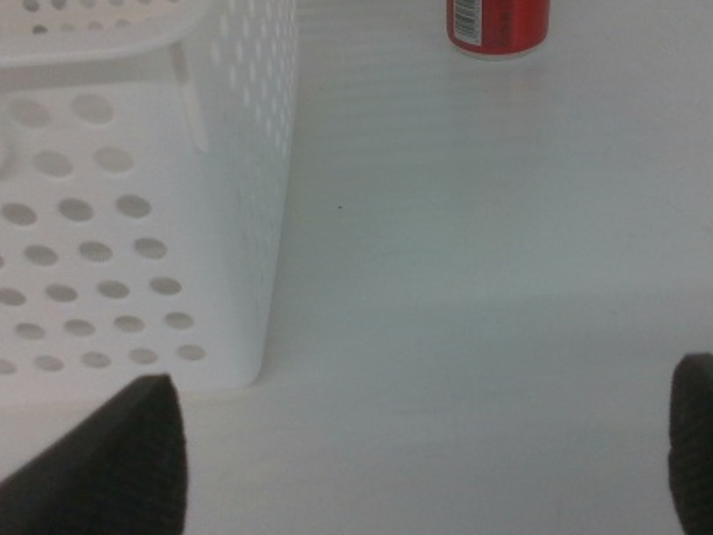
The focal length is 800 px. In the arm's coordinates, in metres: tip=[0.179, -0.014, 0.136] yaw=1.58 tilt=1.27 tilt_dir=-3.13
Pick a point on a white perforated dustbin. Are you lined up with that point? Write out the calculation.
White perforated dustbin: at (59, 165)
Going straight down, the gripper lands: below the image
Offset right in the image ≈ -0.092 m
Offset up in the image ≈ 0.094 m
Image right, in the arm's axes = (cos(yaw), sin(yaw)) = (cos(1.58), sin(1.58)) = (-0.009, 1.000)
Image up, in the arm's axes = (-sin(yaw), cos(yaw)) = (-1.000, -0.009)
Move = offset right · image right + offset up · image up = -0.092 · (-0.009, 1.000) + 0.094 · (-1.000, -0.009) = (-0.093, -0.093) m
Goal = tip + move = (0.179, -0.014) + (-0.093, -0.093) = (0.086, -0.107) m
Distance to move = √((-0.093)² + (-0.093)²) = 0.132 m
Lined up (within 0.02 m)? 0.132 ≥ 0.02, so no
